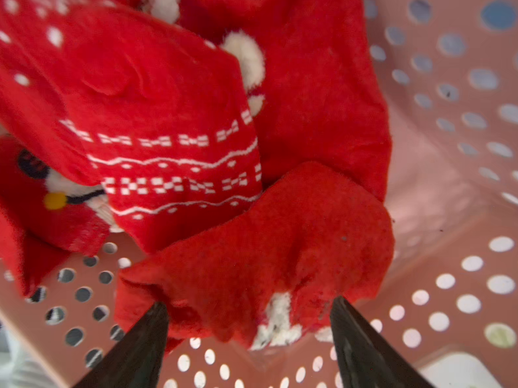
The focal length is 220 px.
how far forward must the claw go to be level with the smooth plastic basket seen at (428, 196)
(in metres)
0.051 m
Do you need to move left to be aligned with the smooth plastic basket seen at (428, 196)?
No
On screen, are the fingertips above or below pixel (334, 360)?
Above
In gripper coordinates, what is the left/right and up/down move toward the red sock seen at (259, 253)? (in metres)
0.005 m to the right and 0.021 m up
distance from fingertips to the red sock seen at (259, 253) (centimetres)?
2.4 cm
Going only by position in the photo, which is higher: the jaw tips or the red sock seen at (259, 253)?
The red sock seen at (259, 253)
